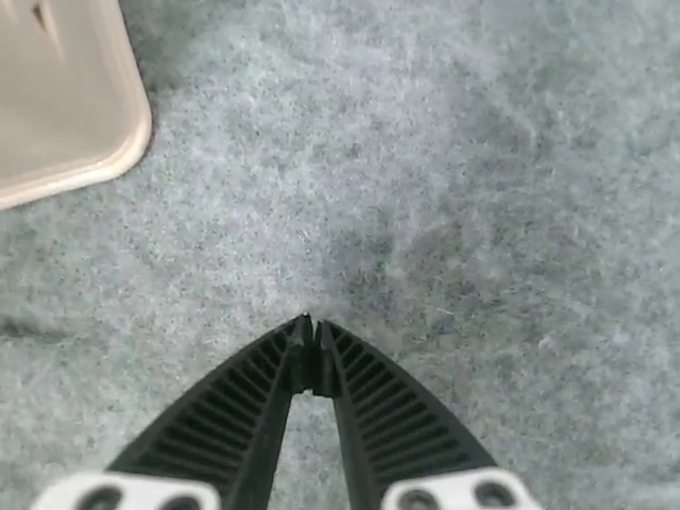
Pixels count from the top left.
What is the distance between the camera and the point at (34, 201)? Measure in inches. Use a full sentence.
The point at (34, 201) lies at roughly 5.9 inches from the camera.
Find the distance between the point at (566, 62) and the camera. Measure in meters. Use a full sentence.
From the viewpoint of this photo, the point at (566, 62) is 0.145 meters away.
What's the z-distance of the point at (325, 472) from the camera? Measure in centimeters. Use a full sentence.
The point at (325, 472) lies at roughly 14.6 centimeters from the camera.
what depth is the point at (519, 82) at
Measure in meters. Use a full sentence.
The range from the camera to the point at (519, 82) is 0.145 meters.
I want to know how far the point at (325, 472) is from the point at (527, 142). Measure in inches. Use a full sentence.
The straight-line distance between the point at (325, 472) and the point at (527, 142) is 4.6 inches.
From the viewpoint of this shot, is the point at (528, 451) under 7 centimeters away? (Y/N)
N.
